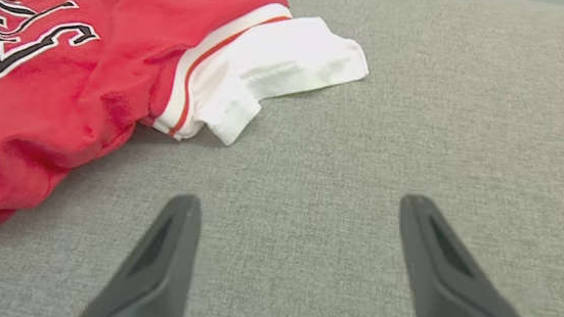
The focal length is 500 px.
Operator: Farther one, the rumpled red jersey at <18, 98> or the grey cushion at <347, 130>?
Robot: The grey cushion
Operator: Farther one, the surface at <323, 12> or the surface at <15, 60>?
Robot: The surface at <323, 12>
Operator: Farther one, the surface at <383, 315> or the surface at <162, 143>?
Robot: The surface at <162, 143>
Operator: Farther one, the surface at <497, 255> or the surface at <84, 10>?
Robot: The surface at <84, 10>
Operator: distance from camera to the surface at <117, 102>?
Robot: 23.6 cm
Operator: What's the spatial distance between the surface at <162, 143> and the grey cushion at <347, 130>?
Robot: 10.2 cm
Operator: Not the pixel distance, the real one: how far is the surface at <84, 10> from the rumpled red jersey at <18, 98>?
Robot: 9.6 cm
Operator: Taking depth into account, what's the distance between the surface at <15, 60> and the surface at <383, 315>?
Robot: 21.7 cm
